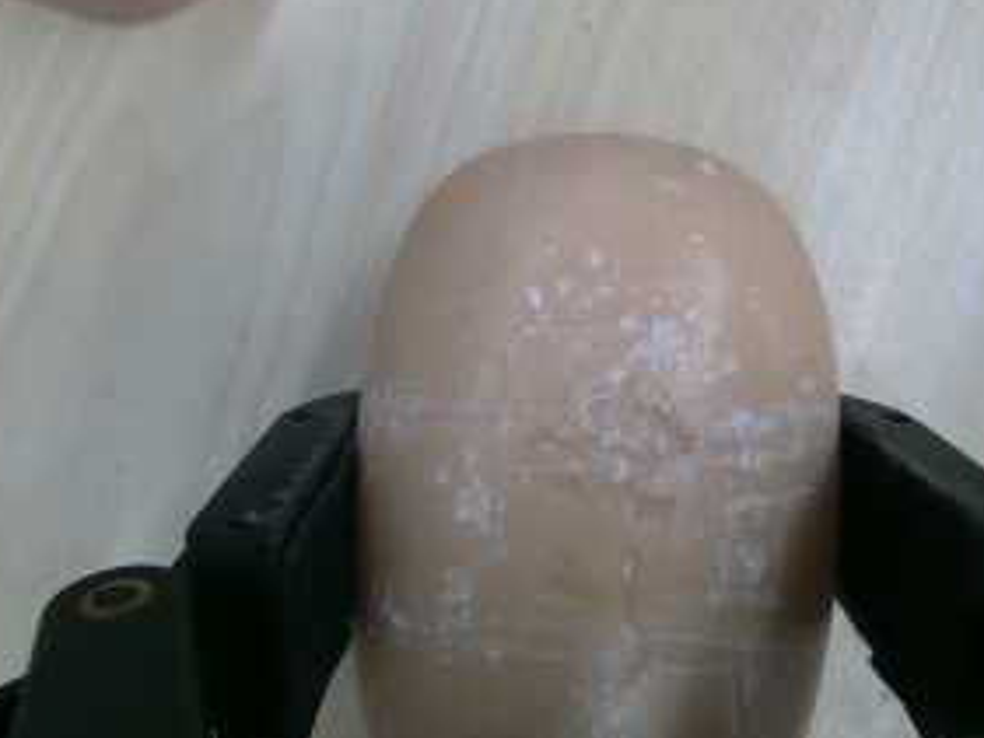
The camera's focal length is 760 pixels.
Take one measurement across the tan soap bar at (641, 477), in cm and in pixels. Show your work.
Actual size ~ 5.1 cm
Edges: (362, 477), (835, 477)
Size in the image = 835 - 362 = 473 px
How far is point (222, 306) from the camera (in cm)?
12.4
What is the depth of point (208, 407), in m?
0.124
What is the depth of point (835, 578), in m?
0.086
